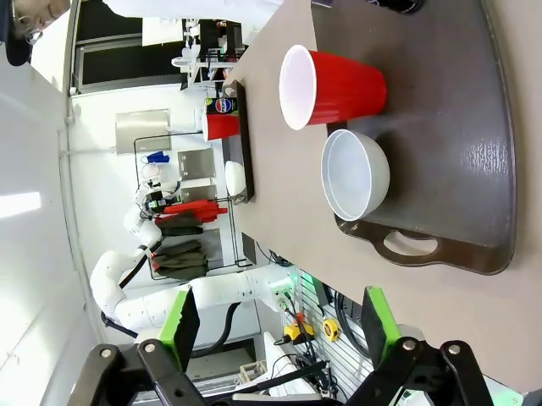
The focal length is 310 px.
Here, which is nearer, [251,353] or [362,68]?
[362,68]

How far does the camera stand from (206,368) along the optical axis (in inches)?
196.16

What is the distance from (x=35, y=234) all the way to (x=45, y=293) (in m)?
0.584

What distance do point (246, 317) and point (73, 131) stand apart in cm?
395.0

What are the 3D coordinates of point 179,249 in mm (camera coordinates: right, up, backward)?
(-1365, -571, -4202)

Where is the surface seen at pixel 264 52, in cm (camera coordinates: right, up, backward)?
(-2.6, 38.9, -68.9)

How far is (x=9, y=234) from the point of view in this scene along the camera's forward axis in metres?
1.826

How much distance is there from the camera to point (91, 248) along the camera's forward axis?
360.3 centimetres

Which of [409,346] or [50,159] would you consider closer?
[409,346]

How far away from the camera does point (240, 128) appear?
89.1 centimetres

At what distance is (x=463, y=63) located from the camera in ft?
0.746

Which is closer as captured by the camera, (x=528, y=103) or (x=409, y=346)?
(x=409, y=346)

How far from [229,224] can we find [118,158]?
1873 millimetres

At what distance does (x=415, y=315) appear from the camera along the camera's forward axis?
1.139ft

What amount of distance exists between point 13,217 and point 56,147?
1.306 m

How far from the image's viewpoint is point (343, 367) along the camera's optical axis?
32.64 inches

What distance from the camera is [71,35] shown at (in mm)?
2920

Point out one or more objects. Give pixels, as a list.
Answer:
- can (398, 6)
